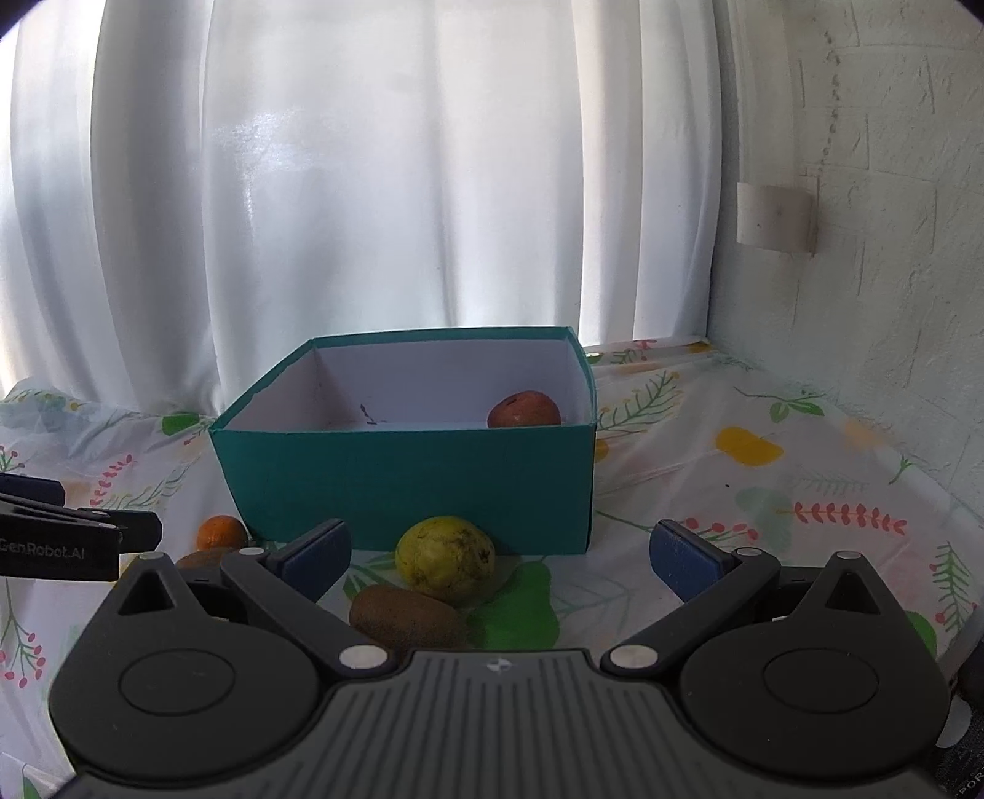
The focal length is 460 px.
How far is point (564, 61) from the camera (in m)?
0.435
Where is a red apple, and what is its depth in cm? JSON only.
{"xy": [527, 409], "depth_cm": 42.1}
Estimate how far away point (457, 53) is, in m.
0.413
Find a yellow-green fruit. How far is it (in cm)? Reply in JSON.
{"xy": [446, 558], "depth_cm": 26.4}
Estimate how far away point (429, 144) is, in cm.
46.5
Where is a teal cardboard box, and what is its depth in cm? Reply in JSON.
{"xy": [305, 464], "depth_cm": 29.9}
